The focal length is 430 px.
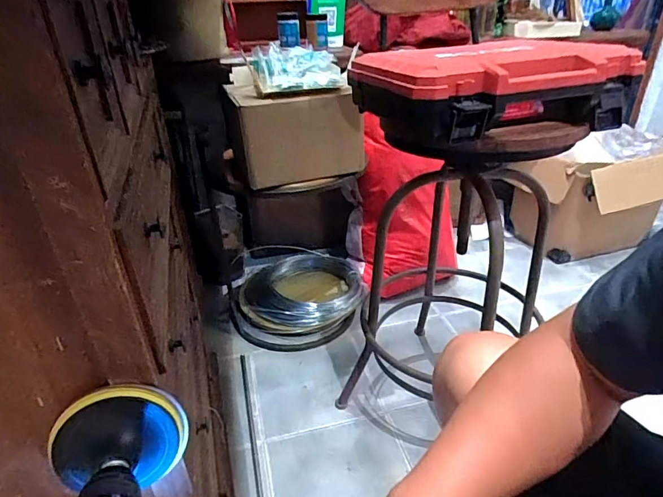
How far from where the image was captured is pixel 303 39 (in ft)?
4.788

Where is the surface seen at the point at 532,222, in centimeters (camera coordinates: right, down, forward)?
(82.5, -10.8, 177.6)

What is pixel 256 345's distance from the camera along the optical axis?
1296 mm

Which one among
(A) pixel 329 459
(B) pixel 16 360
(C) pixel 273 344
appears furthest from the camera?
(C) pixel 273 344

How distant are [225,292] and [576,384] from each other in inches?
49.21

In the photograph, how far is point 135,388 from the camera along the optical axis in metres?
0.331

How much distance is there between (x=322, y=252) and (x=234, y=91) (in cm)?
84.1

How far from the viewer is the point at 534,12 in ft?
5.675

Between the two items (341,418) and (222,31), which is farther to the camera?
(222,31)

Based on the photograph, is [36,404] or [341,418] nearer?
[36,404]

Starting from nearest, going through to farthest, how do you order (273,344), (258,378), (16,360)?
(16,360) < (258,378) < (273,344)

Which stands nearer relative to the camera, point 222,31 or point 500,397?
point 500,397

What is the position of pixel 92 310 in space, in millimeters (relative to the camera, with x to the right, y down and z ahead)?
(-163, 43, 296)

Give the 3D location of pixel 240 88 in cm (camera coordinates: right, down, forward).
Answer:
(-22.1, -38.9, 105.7)

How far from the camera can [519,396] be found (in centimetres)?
38.8

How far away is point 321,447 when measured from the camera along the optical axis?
3.233 feet

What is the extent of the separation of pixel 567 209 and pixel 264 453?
1.270 m

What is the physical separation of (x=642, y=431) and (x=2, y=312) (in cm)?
58.8

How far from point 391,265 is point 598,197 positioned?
71.8 cm

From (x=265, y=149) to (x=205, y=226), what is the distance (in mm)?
548

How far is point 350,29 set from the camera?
1403 millimetres

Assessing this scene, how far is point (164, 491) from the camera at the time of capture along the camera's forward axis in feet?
1.325

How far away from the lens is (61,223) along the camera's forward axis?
0.261 meters
